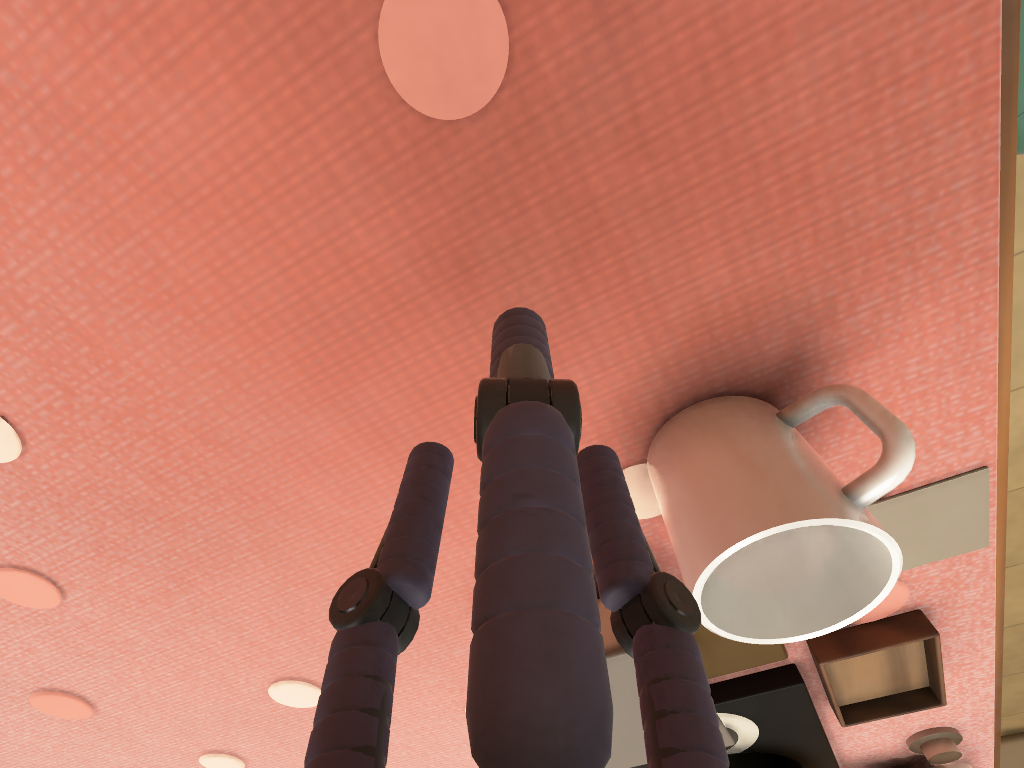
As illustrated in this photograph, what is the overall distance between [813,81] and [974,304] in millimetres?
150

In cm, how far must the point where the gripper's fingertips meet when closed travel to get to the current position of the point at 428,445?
2.8

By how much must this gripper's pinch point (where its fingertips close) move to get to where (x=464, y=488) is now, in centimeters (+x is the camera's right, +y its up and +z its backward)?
(-3.2, -5.1, -17.9)

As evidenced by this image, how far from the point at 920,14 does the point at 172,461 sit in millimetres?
427

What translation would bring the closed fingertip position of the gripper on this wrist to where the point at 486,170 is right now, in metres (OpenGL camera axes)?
(-0.012, 0.110, -0.078)

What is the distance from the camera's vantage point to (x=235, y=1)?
17.6 centimetres

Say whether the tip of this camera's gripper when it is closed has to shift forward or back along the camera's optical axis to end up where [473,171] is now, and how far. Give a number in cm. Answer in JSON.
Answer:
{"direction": "forward", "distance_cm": 7.8}

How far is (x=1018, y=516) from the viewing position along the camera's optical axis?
4.763ft

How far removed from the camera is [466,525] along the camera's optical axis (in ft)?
1.076

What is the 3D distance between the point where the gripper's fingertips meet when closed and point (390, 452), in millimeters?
181

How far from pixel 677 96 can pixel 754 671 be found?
0.475 meters

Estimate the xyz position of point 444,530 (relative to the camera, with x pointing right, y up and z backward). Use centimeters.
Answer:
(-4.7, -10.2, -33.0)

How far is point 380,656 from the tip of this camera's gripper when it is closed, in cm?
5.8

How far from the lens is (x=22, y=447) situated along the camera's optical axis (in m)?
0.289

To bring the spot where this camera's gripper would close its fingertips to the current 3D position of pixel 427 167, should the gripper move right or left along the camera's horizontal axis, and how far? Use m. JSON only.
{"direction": "left", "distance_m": 0.038}

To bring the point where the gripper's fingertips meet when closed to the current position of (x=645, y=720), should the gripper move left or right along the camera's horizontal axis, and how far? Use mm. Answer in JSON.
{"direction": "right", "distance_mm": 24}

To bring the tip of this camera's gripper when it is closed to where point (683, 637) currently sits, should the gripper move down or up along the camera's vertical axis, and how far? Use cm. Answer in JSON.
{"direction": "down", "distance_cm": 3.5}

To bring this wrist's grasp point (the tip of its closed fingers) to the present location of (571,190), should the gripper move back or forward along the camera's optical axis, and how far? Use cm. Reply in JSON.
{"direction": "forward", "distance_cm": 8.2}

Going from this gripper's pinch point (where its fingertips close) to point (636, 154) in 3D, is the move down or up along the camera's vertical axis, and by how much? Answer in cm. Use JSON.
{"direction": "up", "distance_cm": 11.6}

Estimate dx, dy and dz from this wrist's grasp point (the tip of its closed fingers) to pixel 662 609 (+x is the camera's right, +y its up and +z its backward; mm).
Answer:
(31, -31, 30)
